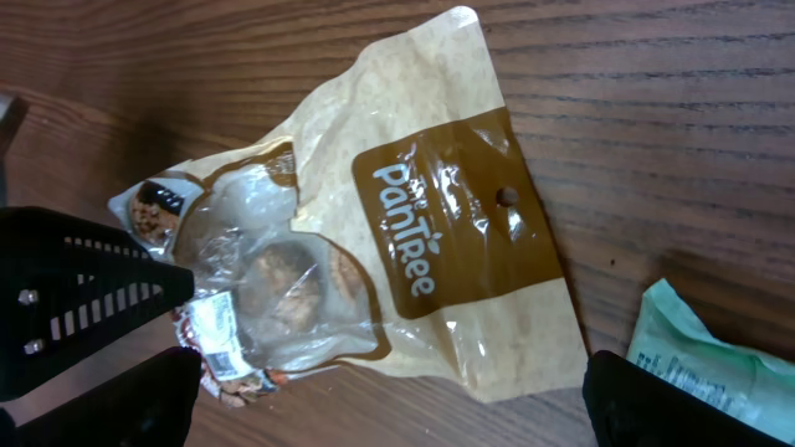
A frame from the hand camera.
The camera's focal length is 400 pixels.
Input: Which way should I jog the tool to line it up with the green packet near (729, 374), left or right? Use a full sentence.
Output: With the gripper as reference, the green packet near (729, 374) sits to the right.
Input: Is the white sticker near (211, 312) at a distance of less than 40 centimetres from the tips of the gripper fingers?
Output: yes
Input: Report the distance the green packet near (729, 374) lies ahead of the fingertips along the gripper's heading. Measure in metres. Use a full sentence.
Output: Ignoring sideways offset, the green packet near (729, 374) is ahead of the fingertips along the approach axis by 0.015 metres.
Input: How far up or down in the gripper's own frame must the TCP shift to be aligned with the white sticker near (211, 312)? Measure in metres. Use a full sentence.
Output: The up/down offset of the white sticker near (211, 312) from the tool axis, in the gripper frame, is 0.068 metres down.
